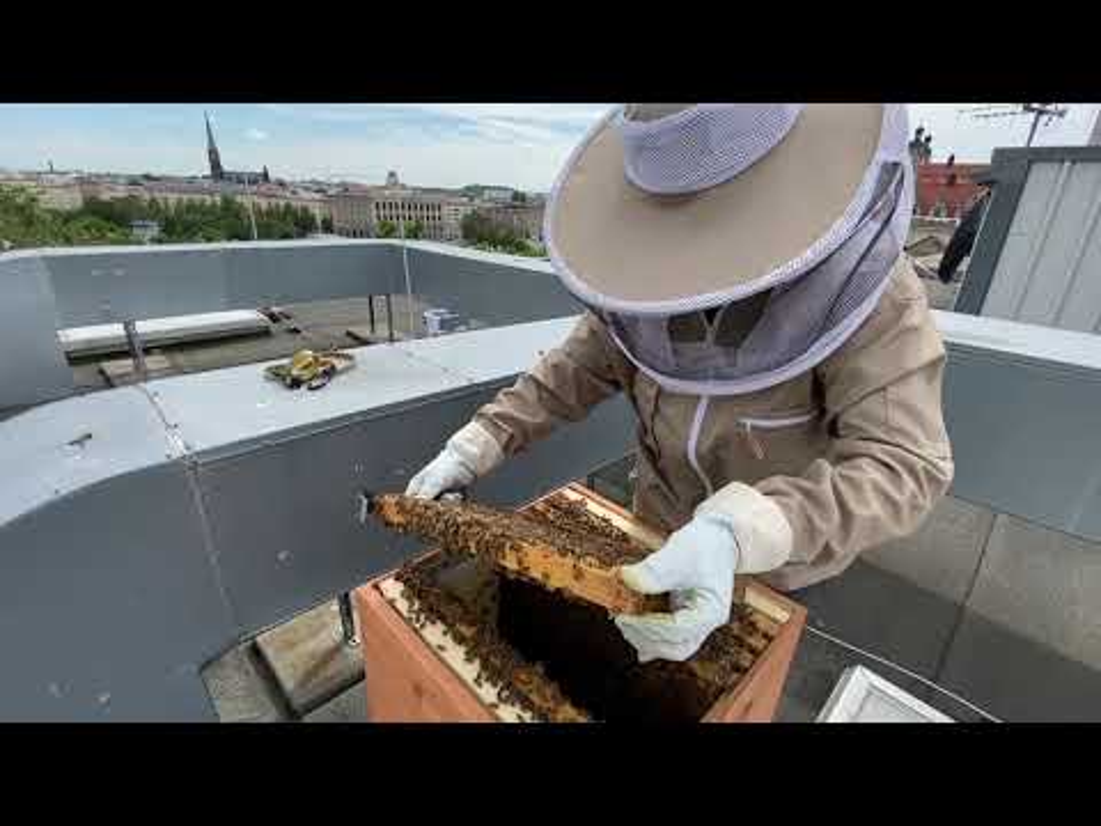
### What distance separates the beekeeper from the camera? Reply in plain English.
Maybe 78.5cm.

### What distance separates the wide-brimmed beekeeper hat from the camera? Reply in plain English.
Maybe 66.2cm.

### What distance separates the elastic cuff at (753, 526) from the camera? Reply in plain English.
Maybe 71.9cm.

